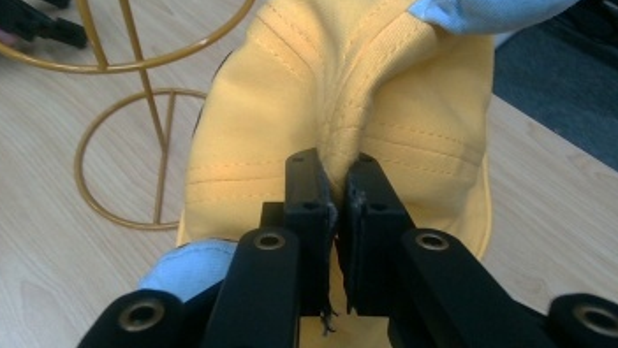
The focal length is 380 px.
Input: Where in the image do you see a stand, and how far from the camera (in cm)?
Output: [129, 67], 17.5 centimeters
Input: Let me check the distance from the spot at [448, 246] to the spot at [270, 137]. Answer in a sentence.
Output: The Euclidean distance from the spot at [448, 246] to the spot at [270, 137] measures 7.4 centimeters.
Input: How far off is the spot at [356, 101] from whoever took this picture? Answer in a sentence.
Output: Relative to the camera, the spot at [356, 101] sits at a depth of 10.0 centimeters.
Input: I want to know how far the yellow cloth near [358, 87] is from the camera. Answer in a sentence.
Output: From where the picture was taken, the yellow cloth near [358, 87] is about 9.9 centimeters away.
